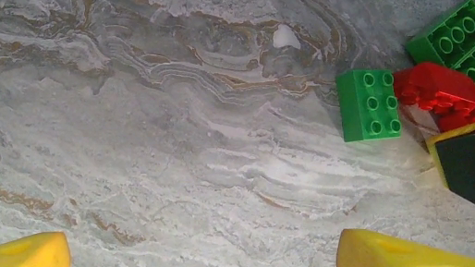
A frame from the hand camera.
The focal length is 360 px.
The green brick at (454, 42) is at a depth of 27.1 cm.
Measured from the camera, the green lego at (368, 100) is 23.8 cm away.
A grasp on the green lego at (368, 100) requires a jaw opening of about 3.7 cm.
